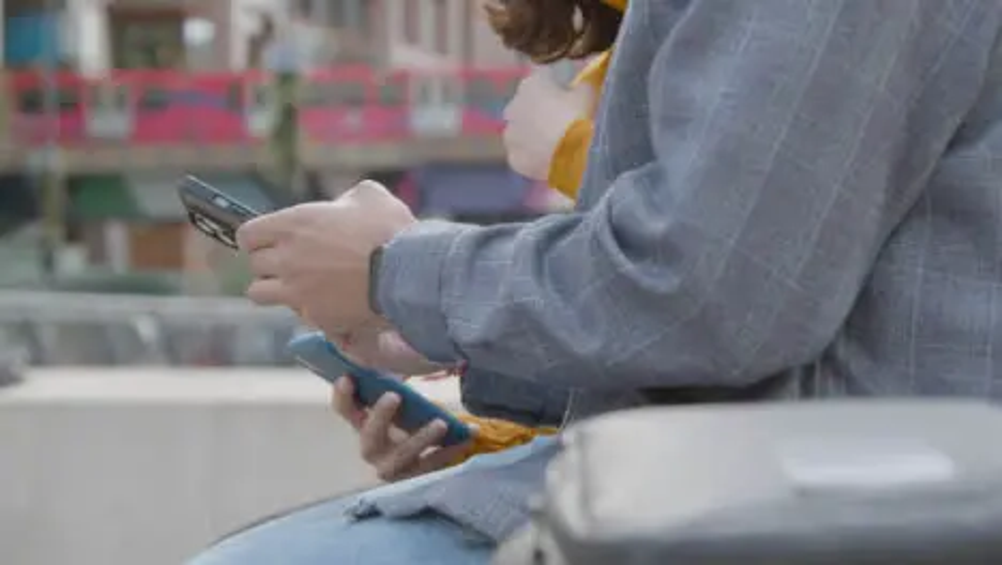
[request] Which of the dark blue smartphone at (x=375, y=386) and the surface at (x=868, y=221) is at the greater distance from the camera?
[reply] It would be the dark blue smartphone at (x=375, y=386).
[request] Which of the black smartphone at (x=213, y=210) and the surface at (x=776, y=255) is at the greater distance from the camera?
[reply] It would be the black smartphone at (x=213, y=210).
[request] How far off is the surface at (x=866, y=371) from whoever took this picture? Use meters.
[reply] Close to 1.605 m.
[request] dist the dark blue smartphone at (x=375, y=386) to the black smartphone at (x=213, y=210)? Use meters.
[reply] It's about 0.299 m.
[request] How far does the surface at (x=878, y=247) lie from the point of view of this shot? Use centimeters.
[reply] Close to 159.3 cm.
